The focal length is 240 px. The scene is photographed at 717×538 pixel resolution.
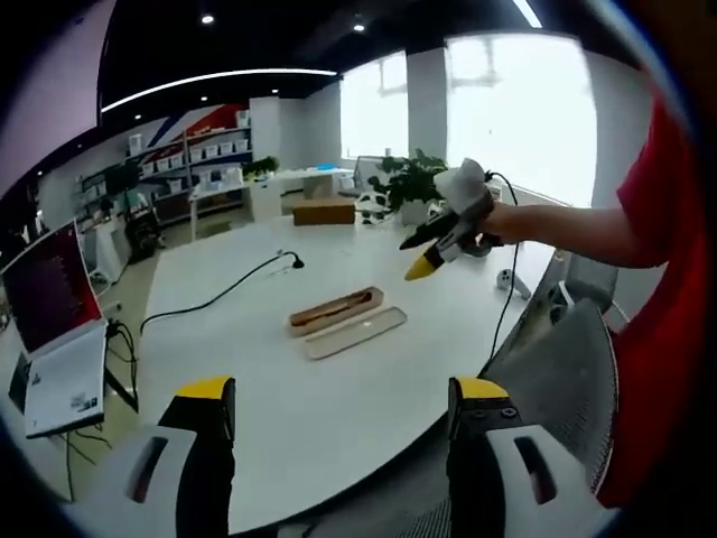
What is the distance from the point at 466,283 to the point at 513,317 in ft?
0.63

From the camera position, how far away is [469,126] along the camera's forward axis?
208.6 centimetres

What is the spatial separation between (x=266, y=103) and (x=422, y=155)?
566.4 cm

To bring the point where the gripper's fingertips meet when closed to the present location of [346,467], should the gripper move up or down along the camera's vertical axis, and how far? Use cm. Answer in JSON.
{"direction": "down", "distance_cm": 22.7}

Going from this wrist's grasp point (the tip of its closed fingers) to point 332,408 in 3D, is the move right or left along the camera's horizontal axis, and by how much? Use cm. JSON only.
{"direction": "left", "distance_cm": 2.7}

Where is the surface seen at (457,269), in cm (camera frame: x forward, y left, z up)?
(72.8, -35.6, 0.5)

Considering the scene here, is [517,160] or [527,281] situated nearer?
[527,281]

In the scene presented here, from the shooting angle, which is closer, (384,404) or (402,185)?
(384,404)

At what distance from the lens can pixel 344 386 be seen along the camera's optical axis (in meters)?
0.38

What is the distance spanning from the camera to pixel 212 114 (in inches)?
163.02

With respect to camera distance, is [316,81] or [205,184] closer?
[205,184]

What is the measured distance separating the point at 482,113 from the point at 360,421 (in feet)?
9.57

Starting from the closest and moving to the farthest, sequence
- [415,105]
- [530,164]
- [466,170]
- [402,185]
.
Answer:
[466,170]
[402,185]
[530,164]
[415,105]

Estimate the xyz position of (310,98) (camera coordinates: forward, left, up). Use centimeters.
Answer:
(477.7, 99.8, 438.4)

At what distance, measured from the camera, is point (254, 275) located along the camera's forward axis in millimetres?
714

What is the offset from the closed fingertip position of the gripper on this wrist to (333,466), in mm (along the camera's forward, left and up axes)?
(126, 21, -226)

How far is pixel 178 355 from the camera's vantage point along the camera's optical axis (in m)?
0.41

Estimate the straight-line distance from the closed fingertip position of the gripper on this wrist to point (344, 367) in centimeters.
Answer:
32.1

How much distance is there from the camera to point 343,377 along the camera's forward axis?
1.305ft

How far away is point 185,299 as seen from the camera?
592 mm

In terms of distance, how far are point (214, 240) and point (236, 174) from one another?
8.527ft

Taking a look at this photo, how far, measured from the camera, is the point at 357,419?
1.054ft

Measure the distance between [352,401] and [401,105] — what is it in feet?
12.39

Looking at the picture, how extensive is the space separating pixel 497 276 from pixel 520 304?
12.4 cm

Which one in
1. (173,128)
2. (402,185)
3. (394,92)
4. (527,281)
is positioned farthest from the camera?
(173,128)

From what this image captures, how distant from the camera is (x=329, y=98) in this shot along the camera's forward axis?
4197mm

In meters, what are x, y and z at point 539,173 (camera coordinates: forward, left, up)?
(1.628, -1.872, 0.968)
